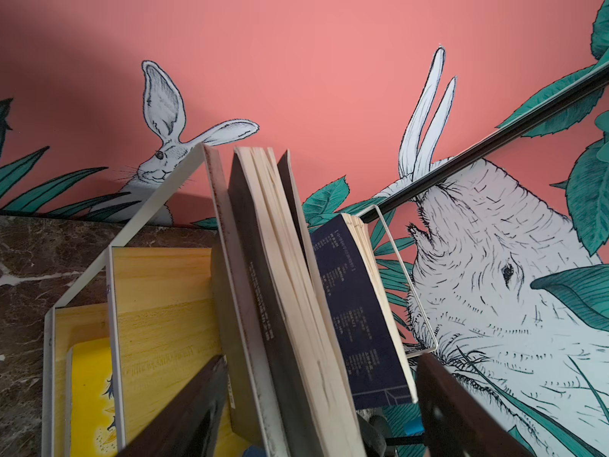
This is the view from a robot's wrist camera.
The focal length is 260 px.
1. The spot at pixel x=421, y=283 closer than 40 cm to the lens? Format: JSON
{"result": false}
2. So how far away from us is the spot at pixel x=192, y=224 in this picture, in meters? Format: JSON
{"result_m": 0.584}
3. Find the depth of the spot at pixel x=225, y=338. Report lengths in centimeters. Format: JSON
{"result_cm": 25.7}
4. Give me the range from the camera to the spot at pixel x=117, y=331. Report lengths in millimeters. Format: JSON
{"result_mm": 224}
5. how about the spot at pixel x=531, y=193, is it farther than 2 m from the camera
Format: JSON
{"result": false}
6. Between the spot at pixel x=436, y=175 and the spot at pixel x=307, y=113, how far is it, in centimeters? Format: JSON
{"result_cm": 55.2}
